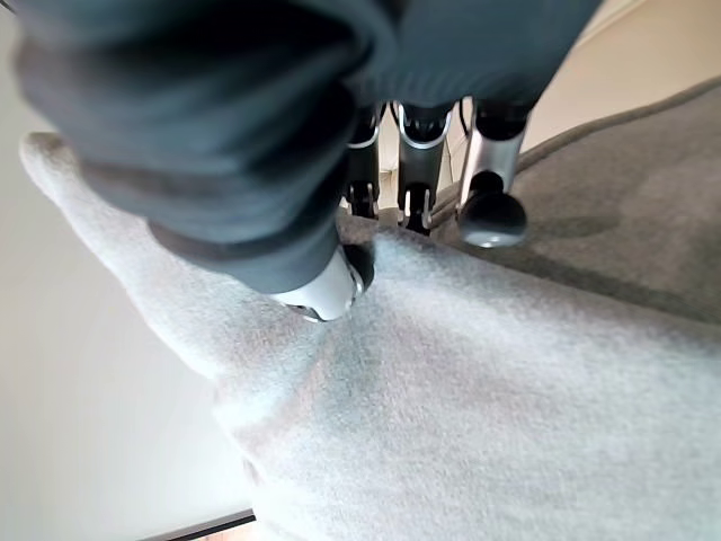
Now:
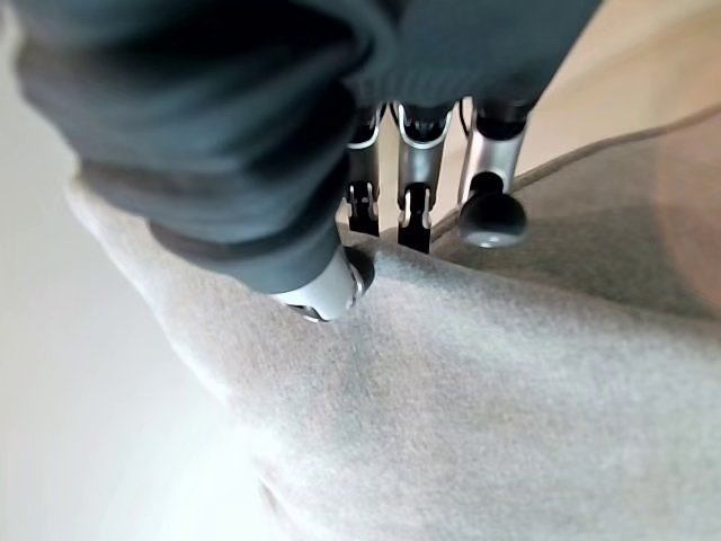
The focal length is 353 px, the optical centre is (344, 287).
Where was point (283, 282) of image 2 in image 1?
on the gripper
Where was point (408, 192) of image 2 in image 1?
on the gripper
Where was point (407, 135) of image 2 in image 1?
on the gripper
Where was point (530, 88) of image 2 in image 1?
on the gripper
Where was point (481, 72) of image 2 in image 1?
on the gripper
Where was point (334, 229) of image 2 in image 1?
on the gripper
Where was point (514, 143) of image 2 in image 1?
on the gripper
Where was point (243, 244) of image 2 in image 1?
on the gripper
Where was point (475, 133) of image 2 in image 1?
on the gripper
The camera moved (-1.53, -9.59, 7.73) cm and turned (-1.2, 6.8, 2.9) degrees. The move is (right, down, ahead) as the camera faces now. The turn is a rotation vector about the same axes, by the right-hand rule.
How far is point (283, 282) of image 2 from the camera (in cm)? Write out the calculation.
Match in image 1: it moves with the camera, so can't triangulate
Estimated depth ≈ 7.5 cm
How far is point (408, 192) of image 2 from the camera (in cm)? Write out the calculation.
Match in image 1: it moves with the camera, so can't triangulate
Estimated depth ≈ 14.2 cm
